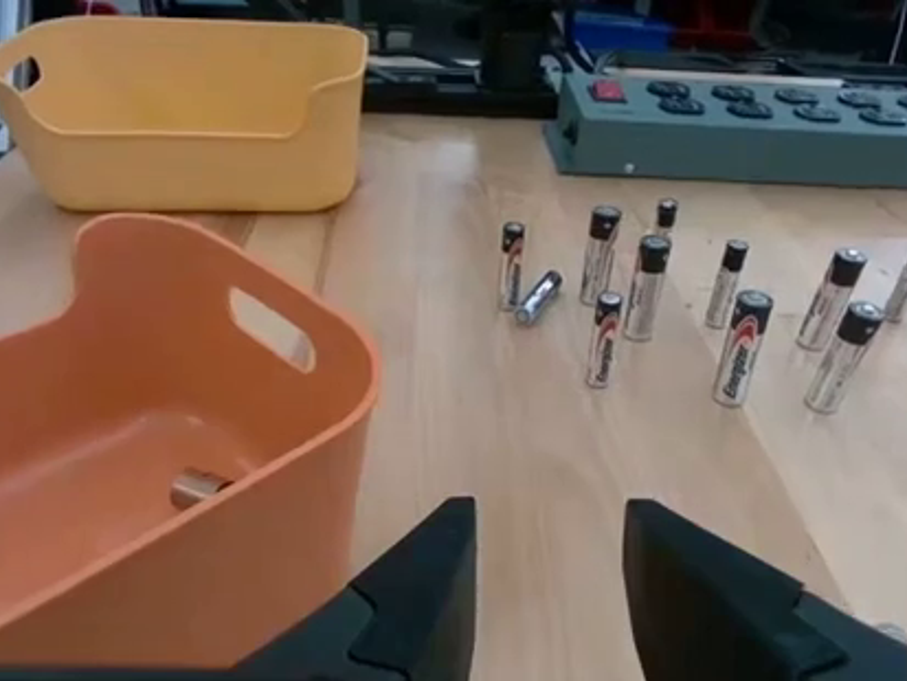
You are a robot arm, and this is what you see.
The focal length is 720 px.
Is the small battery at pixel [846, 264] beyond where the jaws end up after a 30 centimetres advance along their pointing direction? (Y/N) N.
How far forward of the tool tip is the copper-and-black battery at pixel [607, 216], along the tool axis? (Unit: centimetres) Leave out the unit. 25.2
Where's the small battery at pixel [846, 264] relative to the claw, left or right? right
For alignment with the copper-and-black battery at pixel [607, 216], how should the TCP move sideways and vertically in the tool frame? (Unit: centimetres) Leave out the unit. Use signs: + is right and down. (4.5, -1.8)
